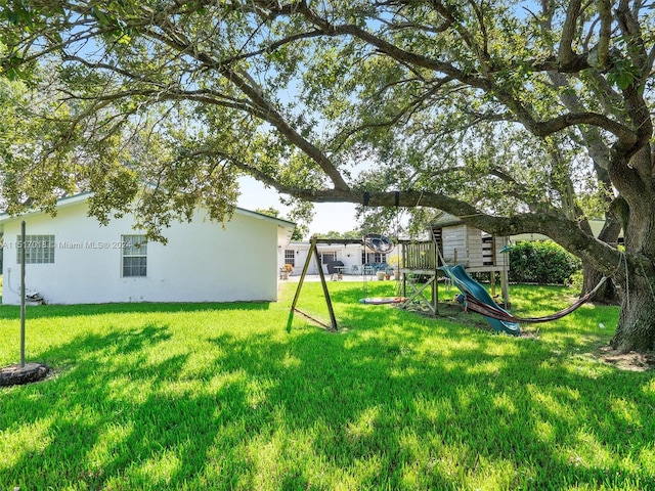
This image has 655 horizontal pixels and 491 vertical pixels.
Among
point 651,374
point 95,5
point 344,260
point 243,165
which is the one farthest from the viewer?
point 344,260

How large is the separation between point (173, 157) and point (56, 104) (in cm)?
219

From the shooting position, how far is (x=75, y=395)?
368 centimetres

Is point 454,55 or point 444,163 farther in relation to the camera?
point 444,163

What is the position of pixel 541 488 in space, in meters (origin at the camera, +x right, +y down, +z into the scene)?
(1.25, 1.41, 2.08)

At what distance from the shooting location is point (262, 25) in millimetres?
4328

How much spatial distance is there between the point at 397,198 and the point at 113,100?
4.70 metres

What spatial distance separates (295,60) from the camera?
20.4 feet

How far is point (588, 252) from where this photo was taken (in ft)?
17.4

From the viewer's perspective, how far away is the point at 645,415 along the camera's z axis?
3.03 metres

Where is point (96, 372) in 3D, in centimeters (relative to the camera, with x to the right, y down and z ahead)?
(-288, 159, 446)

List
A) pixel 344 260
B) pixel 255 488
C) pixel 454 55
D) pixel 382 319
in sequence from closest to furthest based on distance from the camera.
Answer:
1. pixel 255 488
2. pixel 454 55
3. pixel 382 319
4. pixel 344 260

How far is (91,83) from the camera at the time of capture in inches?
200

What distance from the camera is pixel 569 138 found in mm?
8328

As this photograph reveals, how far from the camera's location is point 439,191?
7.59 m

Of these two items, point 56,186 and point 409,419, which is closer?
point 409,419

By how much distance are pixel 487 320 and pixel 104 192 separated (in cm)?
877

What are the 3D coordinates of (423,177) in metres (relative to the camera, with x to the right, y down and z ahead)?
(1.88, -1.34, 7.00)

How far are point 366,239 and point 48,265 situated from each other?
36.8 feet

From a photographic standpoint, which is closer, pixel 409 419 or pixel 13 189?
pixel 409 419

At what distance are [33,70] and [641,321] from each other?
8562 mm

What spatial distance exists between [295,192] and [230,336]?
112 inches

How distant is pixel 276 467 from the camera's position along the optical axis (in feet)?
7.54
